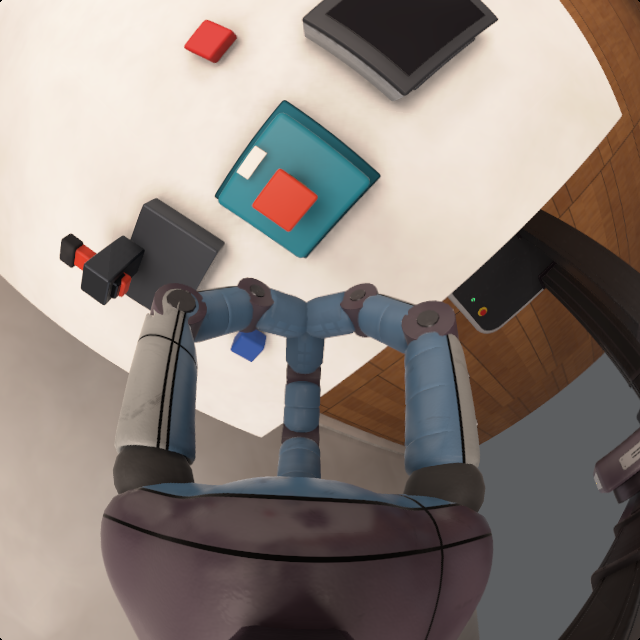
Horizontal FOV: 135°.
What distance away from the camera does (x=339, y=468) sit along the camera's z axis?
67.56 inches

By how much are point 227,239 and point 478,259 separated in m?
0.416

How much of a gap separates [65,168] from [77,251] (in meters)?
0.211

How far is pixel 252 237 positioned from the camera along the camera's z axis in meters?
0.388

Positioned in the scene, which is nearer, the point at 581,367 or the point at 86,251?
the point at 86,251

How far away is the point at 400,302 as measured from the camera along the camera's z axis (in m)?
0.092

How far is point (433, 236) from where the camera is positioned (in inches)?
15.17

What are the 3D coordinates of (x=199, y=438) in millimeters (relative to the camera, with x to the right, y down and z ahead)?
(-631, 621, 1235)

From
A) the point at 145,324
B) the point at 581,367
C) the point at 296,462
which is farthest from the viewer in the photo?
the point at 581,367

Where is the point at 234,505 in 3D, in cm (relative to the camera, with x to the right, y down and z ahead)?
(-1.0, 2.2, 2.6)

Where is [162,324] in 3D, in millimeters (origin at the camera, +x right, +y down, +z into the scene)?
(-43, 1, 65)

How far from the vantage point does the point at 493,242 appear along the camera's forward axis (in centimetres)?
38.5

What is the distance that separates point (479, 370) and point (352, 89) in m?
1.922

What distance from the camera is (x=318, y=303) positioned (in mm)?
113

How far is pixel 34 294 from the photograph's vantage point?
42.8cm

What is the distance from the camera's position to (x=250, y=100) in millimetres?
265

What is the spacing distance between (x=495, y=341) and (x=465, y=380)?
184.2cm

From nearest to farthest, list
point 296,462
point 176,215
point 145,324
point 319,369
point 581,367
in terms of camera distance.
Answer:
1. point 145,324
2. point 296,462
3. point 319,369
4. point 176,215
5. point 581,367

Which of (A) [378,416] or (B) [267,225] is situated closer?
(B) [267,225]

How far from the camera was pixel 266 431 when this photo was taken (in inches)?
28.68

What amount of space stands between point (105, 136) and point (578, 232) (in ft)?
3.852

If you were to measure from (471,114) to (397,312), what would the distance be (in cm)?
38.6
